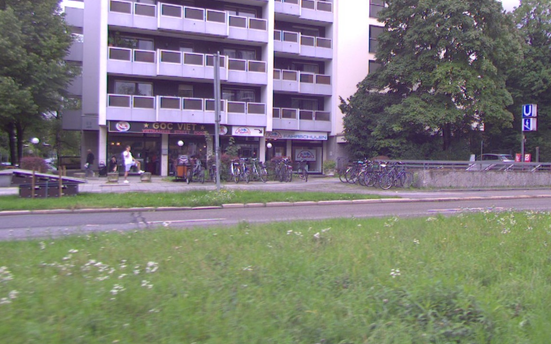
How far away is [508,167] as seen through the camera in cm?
2465

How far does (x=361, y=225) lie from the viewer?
7.64 meters

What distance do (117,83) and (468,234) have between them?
28.5 meters

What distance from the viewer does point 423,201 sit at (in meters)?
15.3

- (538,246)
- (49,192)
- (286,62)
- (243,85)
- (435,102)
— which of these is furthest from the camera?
(286,62)

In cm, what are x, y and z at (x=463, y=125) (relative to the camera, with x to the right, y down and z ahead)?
(1334, -315, 3214)

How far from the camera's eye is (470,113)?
3226cm

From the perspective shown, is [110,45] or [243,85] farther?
[243,85]

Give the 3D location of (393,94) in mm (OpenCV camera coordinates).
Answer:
(7857, -4937, 30454)

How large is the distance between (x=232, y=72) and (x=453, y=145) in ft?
50.5

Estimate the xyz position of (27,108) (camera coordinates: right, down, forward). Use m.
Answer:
(-14.19, -3.52, 28.06)

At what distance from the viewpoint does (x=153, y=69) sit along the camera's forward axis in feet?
98.7

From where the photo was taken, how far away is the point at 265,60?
106 ft

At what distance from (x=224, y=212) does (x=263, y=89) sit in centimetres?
2154

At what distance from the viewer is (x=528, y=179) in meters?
22.0

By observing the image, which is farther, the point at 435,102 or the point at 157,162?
the point at 157,162

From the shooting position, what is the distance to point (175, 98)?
98.9 ft

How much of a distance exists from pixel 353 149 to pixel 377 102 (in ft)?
12.0

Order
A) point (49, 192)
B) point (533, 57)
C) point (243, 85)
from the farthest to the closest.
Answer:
1. point (533, 57)
2. point (243, 85)
3. point (49, 192)

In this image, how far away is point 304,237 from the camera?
684cm

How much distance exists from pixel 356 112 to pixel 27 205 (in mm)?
22173

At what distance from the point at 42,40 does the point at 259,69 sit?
13296mm
